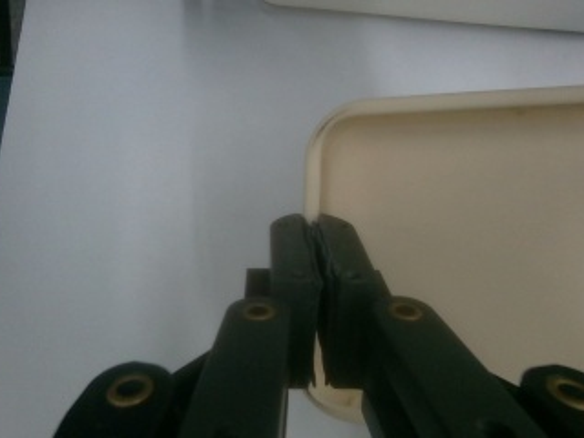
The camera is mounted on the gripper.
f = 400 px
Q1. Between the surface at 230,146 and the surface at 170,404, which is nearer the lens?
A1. surface at 170,404

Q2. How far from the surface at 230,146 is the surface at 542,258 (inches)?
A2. 5.6

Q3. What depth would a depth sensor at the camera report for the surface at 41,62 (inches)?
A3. 7.6

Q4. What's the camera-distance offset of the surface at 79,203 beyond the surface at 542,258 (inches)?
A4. 1.1

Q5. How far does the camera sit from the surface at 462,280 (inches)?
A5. 5.7

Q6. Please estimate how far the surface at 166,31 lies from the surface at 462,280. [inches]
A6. 7.6

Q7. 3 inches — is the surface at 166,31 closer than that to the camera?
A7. No.

